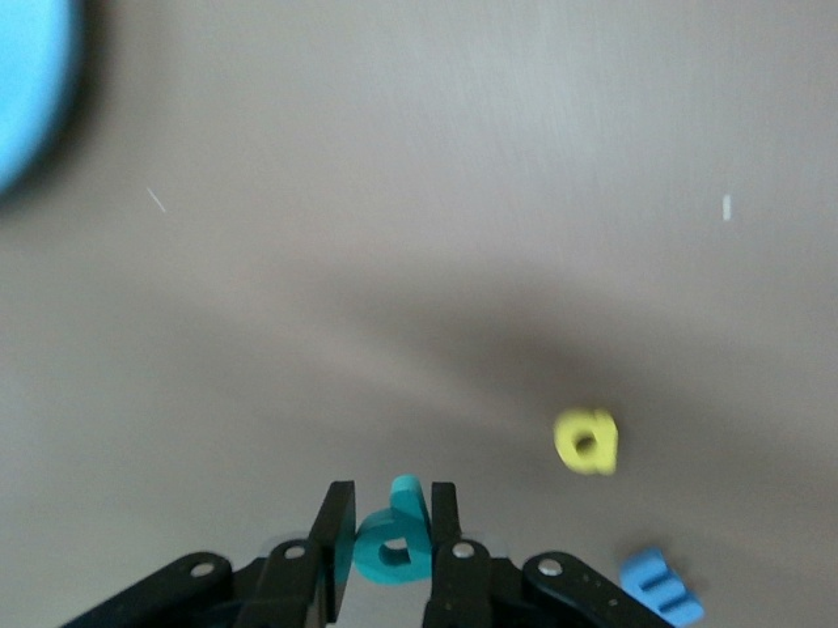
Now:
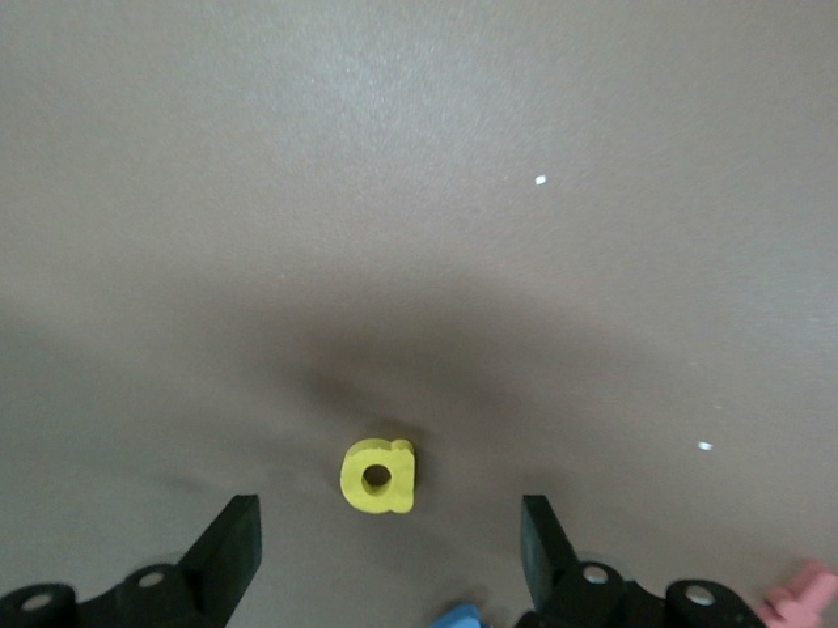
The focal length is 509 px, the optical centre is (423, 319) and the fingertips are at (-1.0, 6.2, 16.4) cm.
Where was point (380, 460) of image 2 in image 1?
[590, 429]
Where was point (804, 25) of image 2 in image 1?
out of view
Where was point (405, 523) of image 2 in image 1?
[606, 483]
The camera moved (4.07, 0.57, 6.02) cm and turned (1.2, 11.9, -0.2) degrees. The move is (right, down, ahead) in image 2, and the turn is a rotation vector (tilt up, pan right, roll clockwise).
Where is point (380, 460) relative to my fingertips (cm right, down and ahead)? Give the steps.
Match in image 1: (590, 429)
Lens distortion: small
Corrected for the turn = (590, 429) rotated by (-1.2, -11.9, 0.2) degrees = (479, 435)
Shift in x = 479 − 380 = 99 px
Pixels from centre = 479 − 423 = 56 px
Depth = (focal length × move right − pixels from centre × move ahead) / shift = (509 × 4.07 − 56 × 6.02) / 99 = (2071.63 − 337.12) / 99 = 1734.51 / 99 = 17.5 cm
Right of the camera = (x − centre x) × depth / focal length = (380 − 423) × 17.5 / 509 = -1.5 cm
Down from the camera = (y − centre y) × depth / focal length = (460 − 319) × 17.5 / 509 = 4.8 cm
From the fingertips = (right, down, depth) − fingertips = (-1.5, 4.8, 17.5) − (-1.0, 6.2, 16.4) = (-0.5, -1.4, 1.1) cm
Is that point where the fingertips would close? maybe
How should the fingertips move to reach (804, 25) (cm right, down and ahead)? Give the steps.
Match in image 1: out of view, so can't triangulate
Estimated depth ≈ 15.5 cm
Right of the camera = (x − centre x) × depth / focal length = (804 − 423) × 15.5 / 509 = 11.6 cm
Down from the camera = (y − centre y) × depth / focal length = (25 − 319) × 15.5 / 509 = -9.0 cm
From the fingertips = (right, down, depth) − fingertips = (11.6, -9.0, 15.5) − (-1.0, 6.2, 16.4) = (12.6, -15.2, -0.9) cm
Is that point where the fingertips would close? no
